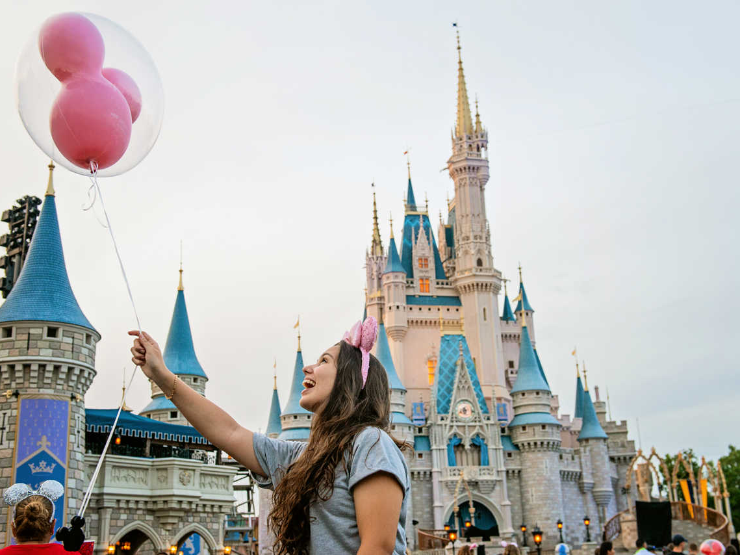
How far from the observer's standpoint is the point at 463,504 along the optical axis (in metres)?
46.2

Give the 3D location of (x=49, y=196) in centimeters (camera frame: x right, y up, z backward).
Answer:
(-930, 235, -2266)

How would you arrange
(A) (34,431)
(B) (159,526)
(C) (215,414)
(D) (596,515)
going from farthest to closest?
(D) (596,515) > (B) (159,526) > (A) (34,431) > (C) (215,414)

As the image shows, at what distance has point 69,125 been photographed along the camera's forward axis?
14.8 ft

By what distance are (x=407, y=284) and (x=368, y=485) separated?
5637cm

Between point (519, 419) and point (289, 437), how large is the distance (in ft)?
48.1

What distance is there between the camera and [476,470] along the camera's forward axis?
153 feet

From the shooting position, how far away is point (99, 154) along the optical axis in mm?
4631

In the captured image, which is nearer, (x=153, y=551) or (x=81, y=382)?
(x=81, y=382)

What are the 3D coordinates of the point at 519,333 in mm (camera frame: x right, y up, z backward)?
(11444, -4307, -60410)

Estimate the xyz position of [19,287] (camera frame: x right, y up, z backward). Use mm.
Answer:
(-9736, -281, -21635)

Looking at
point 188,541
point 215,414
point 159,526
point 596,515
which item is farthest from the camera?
point 596,515

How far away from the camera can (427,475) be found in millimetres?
46633

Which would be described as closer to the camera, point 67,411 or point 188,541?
point 67,411

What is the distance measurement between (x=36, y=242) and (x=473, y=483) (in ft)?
104

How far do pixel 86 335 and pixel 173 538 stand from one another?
7.27 metres

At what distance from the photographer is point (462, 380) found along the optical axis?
49.1 meters

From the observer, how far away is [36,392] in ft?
66.6

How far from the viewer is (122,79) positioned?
4665 mm

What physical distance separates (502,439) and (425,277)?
1433 cm

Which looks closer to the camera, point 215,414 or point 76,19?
point 215,414

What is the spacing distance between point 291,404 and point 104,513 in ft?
79.8

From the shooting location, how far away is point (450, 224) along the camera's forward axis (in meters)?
67.8
